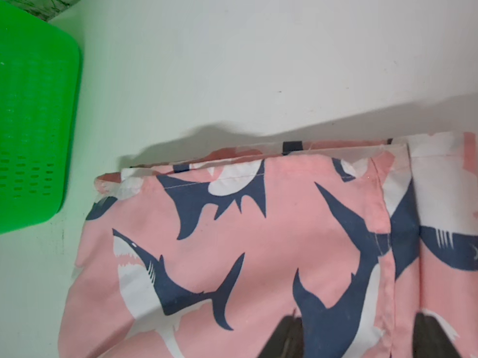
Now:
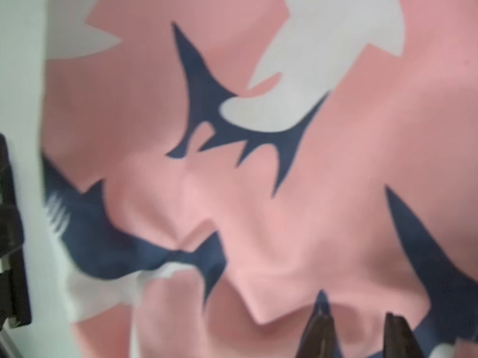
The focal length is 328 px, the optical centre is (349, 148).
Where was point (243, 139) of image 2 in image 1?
out of view
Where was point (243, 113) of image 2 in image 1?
out of view
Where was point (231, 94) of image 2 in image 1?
out of view
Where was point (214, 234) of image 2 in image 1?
out of view
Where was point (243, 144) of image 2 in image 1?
out of view
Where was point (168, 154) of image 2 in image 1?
out of view
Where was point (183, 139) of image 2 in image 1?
out of view
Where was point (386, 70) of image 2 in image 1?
out of view
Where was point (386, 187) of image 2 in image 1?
out of view
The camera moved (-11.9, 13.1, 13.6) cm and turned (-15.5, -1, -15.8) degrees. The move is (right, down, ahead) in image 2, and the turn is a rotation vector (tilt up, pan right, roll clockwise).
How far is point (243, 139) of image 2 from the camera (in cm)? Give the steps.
In image 1: out of view, so can't triangulate
Depth ~ 13.4 cm
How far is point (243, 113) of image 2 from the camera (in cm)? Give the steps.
In image 1: out of view, so can't triangulate
Depth ~ 13.3 cm
